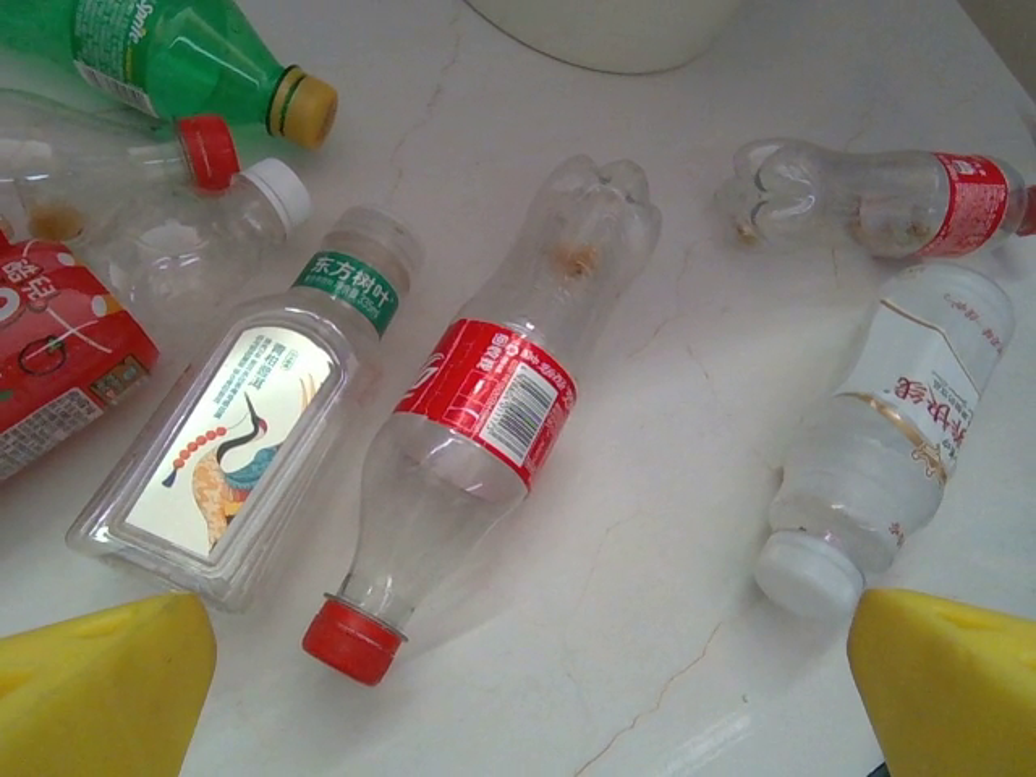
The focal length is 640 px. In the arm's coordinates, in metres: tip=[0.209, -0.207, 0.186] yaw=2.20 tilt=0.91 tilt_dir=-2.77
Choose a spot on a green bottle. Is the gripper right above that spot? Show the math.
Green bottle: at (178, 59)
Spot straight below the gripper: (407, 649)
Error right in the picture ≈ -0.109 m
Error up in the picture ≈ 0.219 m
Picture right, in the arm's axes = (cos(yaw), sin(yaw)) = (cos(2.20), sin(2.20)) = (-0.589, 0.808)
Picture up, in the arm's axes = (-sin(yaw), cos(yaw)) = (-0.808, -0.589)
Move = error right * picture right + error up * picture up = -0.109 * (-0.589, 0.808) + 0.219 * (-0.808, -0.589) = (-0.113, -0.217) m
Goal = tip + move = (0.209, -0.207) + (-0.113, -0.217) = (0.096, -0.424) m
Length of the move = sqrt((-0.113)^2 + (-0.217)^2) = 0.245 m
Lined up (within 0.02 m)? 0.245 >= 0.02, so no
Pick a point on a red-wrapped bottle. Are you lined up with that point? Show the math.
Red-wrapped bottle: at (49, 340)
Spot straight below the gripper: (407, 649)
Error right in the picture ≈ -0.119 m
Error up in the picture ≈ 0.087 m
Picture right, in the arm's axes = (cos(yaw), sin(yaw)) = (cos(2.20), sin(2.20)) = (-0.589, 0.808)
Picture up, in the arm's axes = (-sin(yaw), cos(yaw)) = (-0.808, -0.589)
Move = error right * picture right + error up * picture up = -0.119 * (-0.589, 0.808) + 0.087 * (-0.808, -0.589) = (0.000, -0.147) m
Goal = tip + move = (0.209, -0.207) + (0.000, -0.147) = (0.209, -0.354) m
Length of the move = sqrt(0.000^2 + (-0.147)^2) = 0.147 m
Lined up (within 0.02 m)? 0.147 >= 0.02, so no
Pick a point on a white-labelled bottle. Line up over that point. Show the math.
White-labelled bottle: at (883, 437)
Spot straight below the gripper: (407, 649)
Error right in the picture ≈ 0.191 m
Error up in the picture ≈ 0.082 m
Picture right, in the arm's axes = (cos(yaw), sin(yaw)) = (cos(2.20), sin(2.20)) = (-0.589, 0.808)
Picture up, in the arm's axes = (-sin(yaw), cos(yaw)) = (-0.808, -0.589)
Move = error right * picture right + error up * picture up = 0.191 * (-0.589, 0.808) + 0.082 * (-0.808, -0.589) = (-0.179, 0.106) m
Goal = tip + move = (0.209, -0.207) + (-0.179, 0.106) = (0.030, -0.101) m
Length of the move = sqrt((-0.179)^2 + 0.106^2) = 0.208 m
Already lined up (within 0.02 m)? 0.208 >= 0.02, so no
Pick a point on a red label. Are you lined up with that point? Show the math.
Red label: at (486, 403)
Spot straight below the gripper: (407, 649)
Error right in the picture ≈ 0.020 m
Error up in the picture ≈ 0.080 m
Picture right, in the arm's axes = (cos(yaw), sin(yaw)) = (cos(2.20), sin(2.20)) = (-0.589, 0.808)
Picture up, in the arm's axes = (-sin(yaw), cos(yaw)) = (-0.808, -0.589)
Move = error right * picture right + error up * picture up = 0.020 * (-0.589, 0.808) + 0.080 * (-0.808, -0.589) = (-0.076, -0.031) m
Goal = tip + move = (0.209, -0.207) + (-0.076, -0.031) = (0.133, -0.238) m
Length of the move = sqrt((-0.076)^2 + (-0.031)^2) = 0.082 m
Lined up (within 0.02 m)? 0.082 >= 0.02, so no
